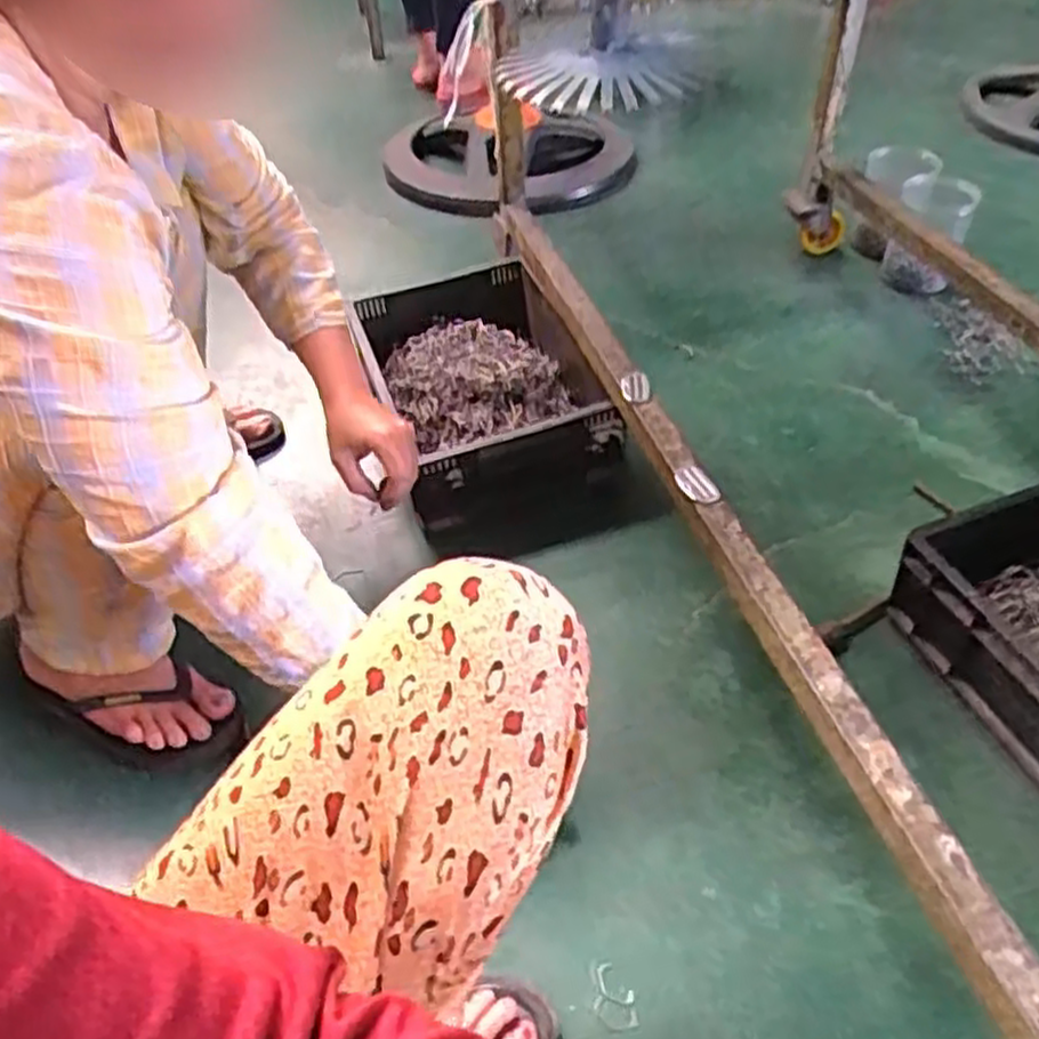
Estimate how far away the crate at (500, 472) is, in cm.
103.5
